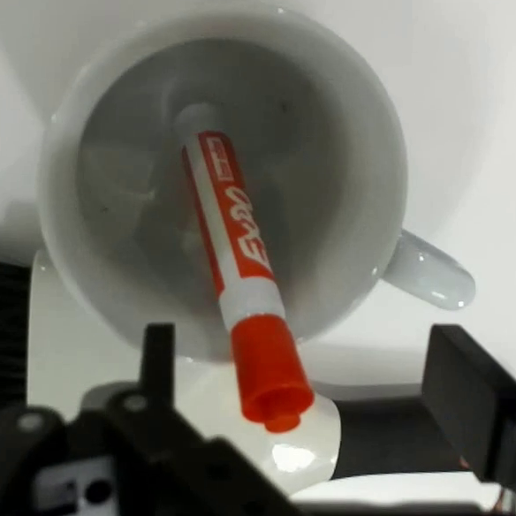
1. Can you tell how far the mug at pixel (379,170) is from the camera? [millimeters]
The mug at pixel (379,170) sits about 176 mm away.
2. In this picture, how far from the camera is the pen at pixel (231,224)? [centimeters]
It's 19.3 cm away.
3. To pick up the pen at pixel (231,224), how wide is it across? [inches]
Something like 0.7 in.
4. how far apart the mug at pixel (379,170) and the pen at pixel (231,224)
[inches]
1.7 in
